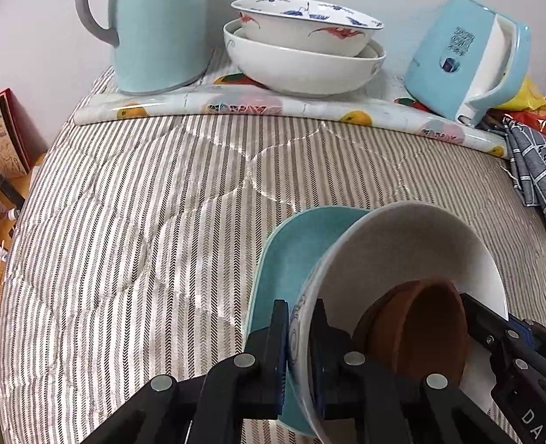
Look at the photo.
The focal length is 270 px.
**Question:** At what distance from the camera does the blue kettle at <467, 58> appear? Reply in plain English.
**Answer:** Measured from the camera, the blue kettle at <467, 58> is 9.2 in away.

**Question:** What distance separates the painted bowl at <306, 23> from the camera? Reply in plain English.
**Answer:** From the viewpoint of this photo, the painted bowl at <306, 23> is 7.7 in away.

**Question:** In this image, is the teal plate at <297, 250> over 3.3 in away from the camera?
**Answer:** Yes

**Question:** Need depth of the fruit-print mat at <258, 106> from the camera. Reply in plain English.
**Answer:** From the viewpoint of this photo, the fruit-print mat at <258, 106> is 10.1 in away.

**Question:** Is the larger white bowl at <301, 67> nearer to the camera than the small brown dish at <424, 329>, or the other way round? Reply in plain English.
**Answer:** In the depth comparison of the small brown dish at <424, 329> and the larger white bowl at <301, 67>, the closer one is the small brown dish.

